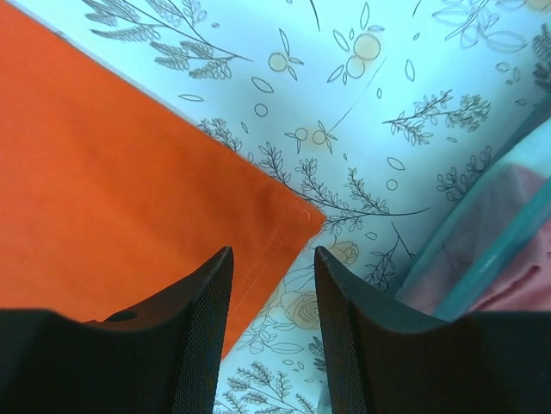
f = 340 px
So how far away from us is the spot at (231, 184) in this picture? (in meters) The spot at (231, 184) sits 0.172 meters from the camera.
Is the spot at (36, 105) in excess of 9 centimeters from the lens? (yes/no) yes
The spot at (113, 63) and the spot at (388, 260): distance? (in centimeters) Straight-line distance, the spot at (113, 63) to the spot at (388, 260): 17.4 centimeters.
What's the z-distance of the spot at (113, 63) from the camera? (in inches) Relative to the camera, the spot at (113, 63) sits at a depth of 5.9 inches.
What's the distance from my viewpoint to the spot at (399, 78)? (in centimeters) The spot at (399, 78) has a depth from the camera of 16.2 centimeters.
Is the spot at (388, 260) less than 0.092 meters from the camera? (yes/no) no
